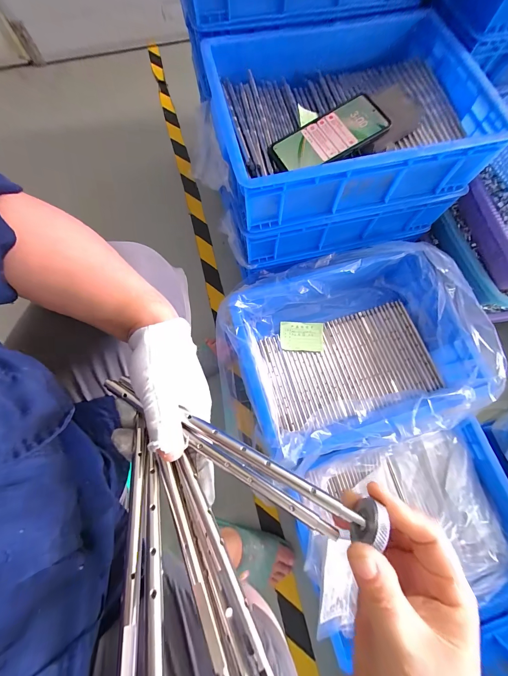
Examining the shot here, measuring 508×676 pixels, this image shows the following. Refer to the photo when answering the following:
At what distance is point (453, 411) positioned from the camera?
1.581 feet

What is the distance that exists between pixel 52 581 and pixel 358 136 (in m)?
0.549

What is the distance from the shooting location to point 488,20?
1.283ft

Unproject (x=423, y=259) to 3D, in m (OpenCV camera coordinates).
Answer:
(0.331, -0.156, 0.515)

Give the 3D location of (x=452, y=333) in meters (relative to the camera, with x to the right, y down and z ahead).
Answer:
(0.364, -0.011, 0.493)

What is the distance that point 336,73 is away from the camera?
44.1 centimetres

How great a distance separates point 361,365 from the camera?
583 mm

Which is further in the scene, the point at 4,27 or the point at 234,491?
the point at 4,27

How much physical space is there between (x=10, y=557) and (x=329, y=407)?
1.627 feet

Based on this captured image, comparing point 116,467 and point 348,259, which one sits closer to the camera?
point 116,467

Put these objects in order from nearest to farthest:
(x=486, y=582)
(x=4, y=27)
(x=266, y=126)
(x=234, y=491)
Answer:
1. (x=266, y=126)
2. (x=486, y=582)
3. (x=234, y=491)
4. (x=4, y=27)

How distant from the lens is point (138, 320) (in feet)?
0.746

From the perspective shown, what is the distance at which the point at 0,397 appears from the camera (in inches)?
7.52

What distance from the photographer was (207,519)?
18.8 cm

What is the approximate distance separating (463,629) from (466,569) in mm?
508

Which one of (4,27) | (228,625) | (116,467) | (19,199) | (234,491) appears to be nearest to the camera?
(228,625)

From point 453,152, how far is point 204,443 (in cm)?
49.3

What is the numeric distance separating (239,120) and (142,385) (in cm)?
42.4

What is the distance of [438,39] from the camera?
0.393 meters

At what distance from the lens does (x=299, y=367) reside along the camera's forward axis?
58.6cm

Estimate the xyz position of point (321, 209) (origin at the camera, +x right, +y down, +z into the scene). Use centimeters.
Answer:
(10.8, -20.7, 41.7)

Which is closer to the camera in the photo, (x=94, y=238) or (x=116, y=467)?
(x=94, y=238)

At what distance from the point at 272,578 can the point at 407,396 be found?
446 millimetres
